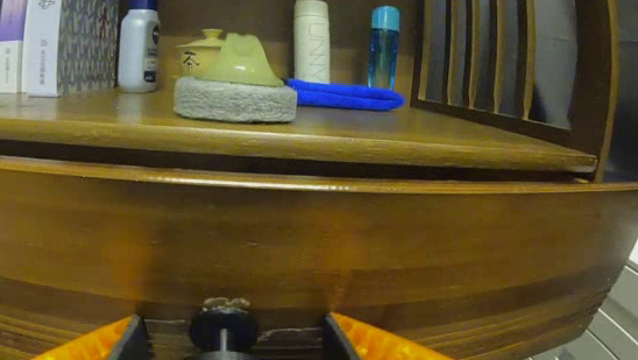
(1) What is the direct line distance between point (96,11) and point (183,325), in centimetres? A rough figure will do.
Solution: 38 centimetres
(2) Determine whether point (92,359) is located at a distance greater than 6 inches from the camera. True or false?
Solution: false
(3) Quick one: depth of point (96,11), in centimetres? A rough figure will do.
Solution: 32 centimetres
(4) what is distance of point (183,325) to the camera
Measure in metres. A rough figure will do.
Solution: 0.15 metres
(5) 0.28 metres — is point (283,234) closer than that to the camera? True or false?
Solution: true
